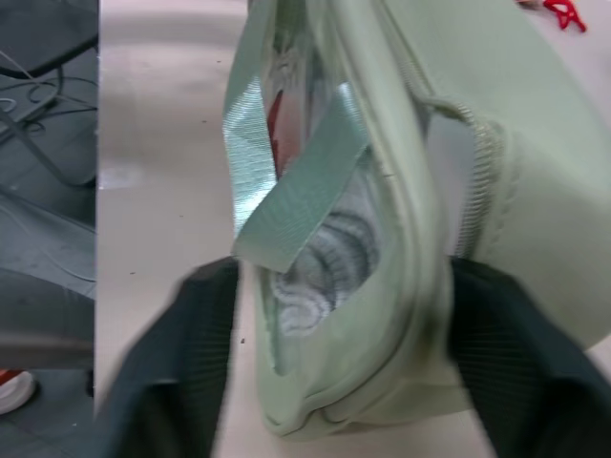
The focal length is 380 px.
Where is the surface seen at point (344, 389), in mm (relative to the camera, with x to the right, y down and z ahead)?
(11, 38, 89)

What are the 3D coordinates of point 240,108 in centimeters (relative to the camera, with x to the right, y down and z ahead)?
(-3.1, -6.3, 19.4)

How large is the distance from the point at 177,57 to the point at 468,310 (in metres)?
0.339

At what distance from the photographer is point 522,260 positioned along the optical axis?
0.285 feet

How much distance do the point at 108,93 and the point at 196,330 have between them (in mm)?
285

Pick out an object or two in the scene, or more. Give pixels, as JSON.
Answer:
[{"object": "pouch", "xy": [382, 190]}]

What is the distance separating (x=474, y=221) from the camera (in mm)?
82

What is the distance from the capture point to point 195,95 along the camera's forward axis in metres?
0.300

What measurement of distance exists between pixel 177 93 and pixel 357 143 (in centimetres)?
25.2

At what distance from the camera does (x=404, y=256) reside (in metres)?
0.074

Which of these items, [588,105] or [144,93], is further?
[144,93]

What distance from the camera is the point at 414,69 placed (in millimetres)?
97

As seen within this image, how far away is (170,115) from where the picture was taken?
0.924 ft

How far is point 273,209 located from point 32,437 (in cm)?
100.3

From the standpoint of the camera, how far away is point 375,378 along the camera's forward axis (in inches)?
3.21

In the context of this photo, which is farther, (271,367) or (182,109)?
(182,109)

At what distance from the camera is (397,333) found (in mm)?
75

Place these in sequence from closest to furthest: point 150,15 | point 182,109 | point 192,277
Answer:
point 192,277
point 182,109
point 150,15
